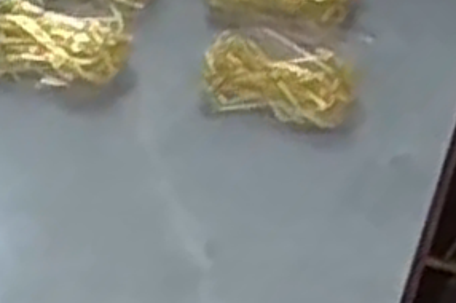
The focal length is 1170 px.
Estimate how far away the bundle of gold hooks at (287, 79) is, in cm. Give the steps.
Opposite edges: (202, 64), (354, 92)
Physical span ≈ 7.3 cm
Apparent span = sqrt((354 - 202)^2 + (92 - 64)^2) = 155 px
Distance from the camera = focal length * physical span / apparent span = 1170 * 7.3 / 155 = 55.1 cm
